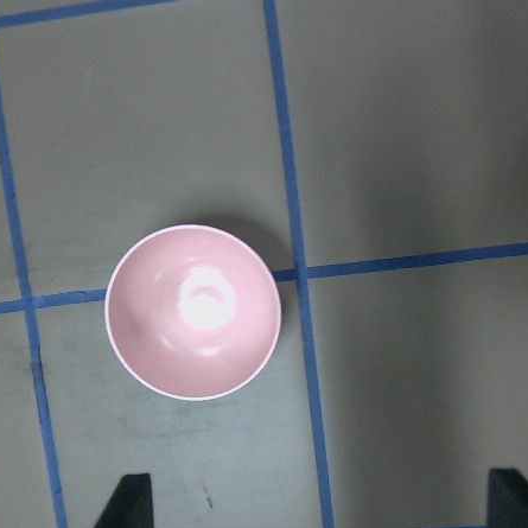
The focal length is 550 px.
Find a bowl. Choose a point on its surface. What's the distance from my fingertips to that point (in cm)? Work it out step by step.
Where the fingertips would meet: pixel (314, 483), depth ~ 16.0 cm
Bowl: pixel (193, 317), depth ~ 46.5 cm
Ahead = object depth - fingertip depth = 46.5 - 16.0 = 30.5 cm
Right of the fingertips ~ -8.0 cm
Down from the fingertips ~ -3.0 cm
Total distance = sqrt(ahead**2 + right**2 + down**2) = sqrt(30.5**2 + (-8.0)**2 + (-3.0)**2) = 31.7 cm
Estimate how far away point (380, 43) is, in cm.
43.9
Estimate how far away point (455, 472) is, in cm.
46.8
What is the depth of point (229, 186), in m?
0.458
